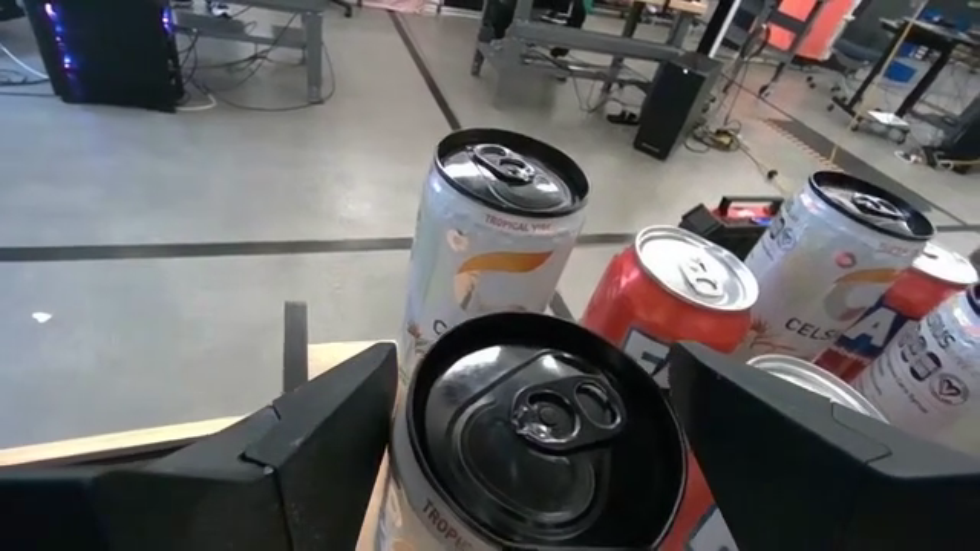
**Question:** In the wrist cam view, is the silver canned beverage near [849, 234] up or down from where the gripper points, and by how much, in metres?
**Answer:** 0.002 m up.

**Question:** Would you say the silver can near [921, 381] is less than 0.12 m from the gripper's fingertips? Reply YES or NO.
**Answer:** NO.

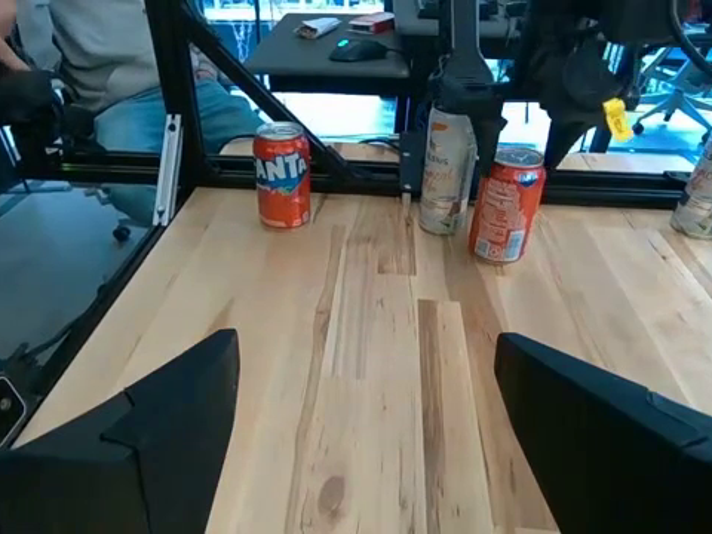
**Question:** Would you say the red can near [511, 190] is less than 0.2 m from the gripper's fingertips? Reply YES or NO.
**Answer:** NO.

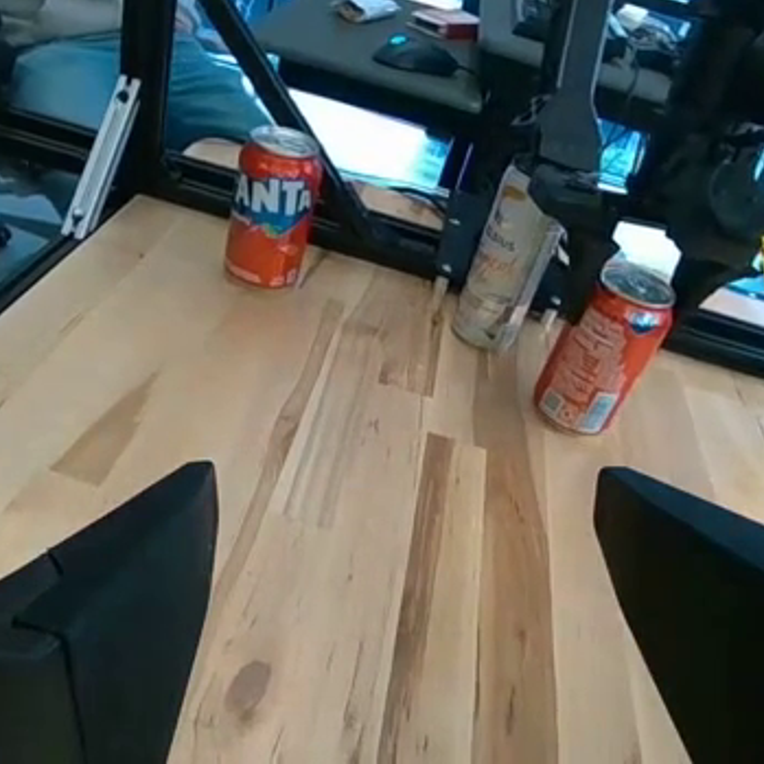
**Question:** Would you say the red can near [609, 344] is less than 0.9 m from the gripper's fingertips? Reply YES or NO.
**Answer:** YES.

